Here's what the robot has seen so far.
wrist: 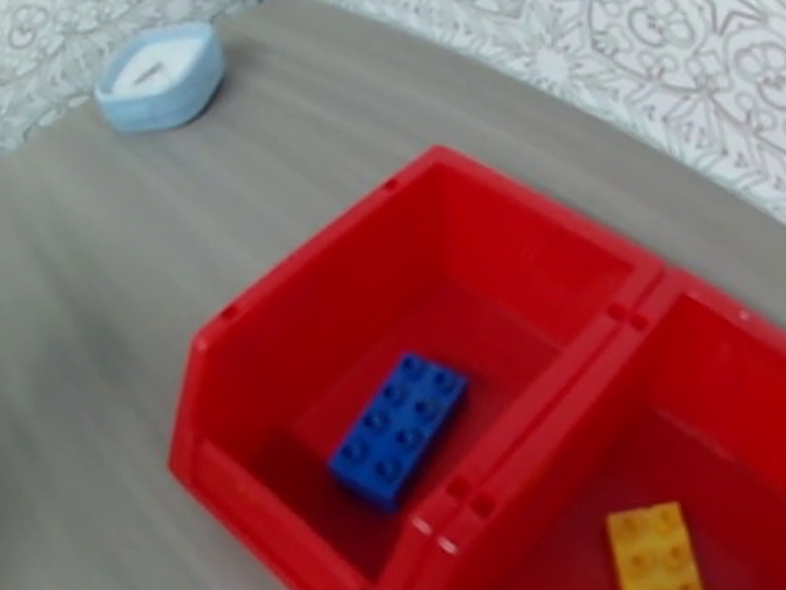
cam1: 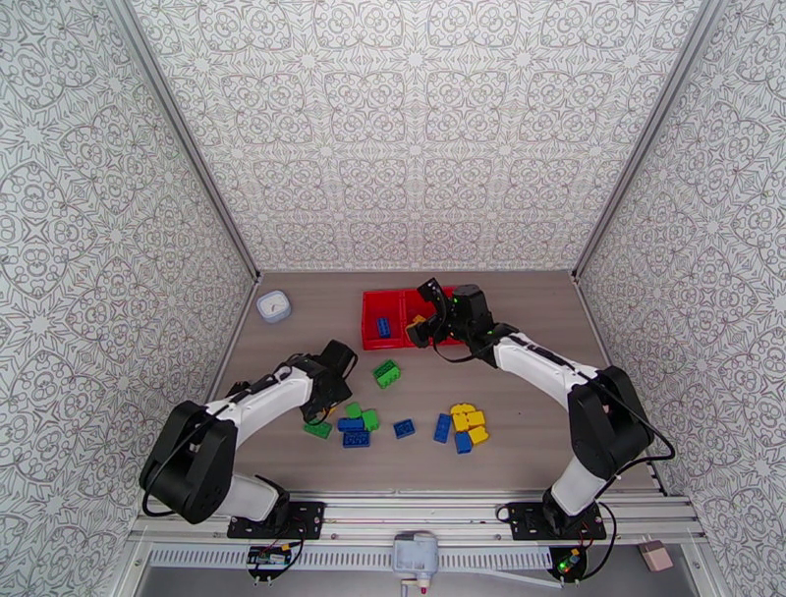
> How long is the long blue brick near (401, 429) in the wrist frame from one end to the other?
About 6.8cm
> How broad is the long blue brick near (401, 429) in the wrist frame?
About 3.3cm
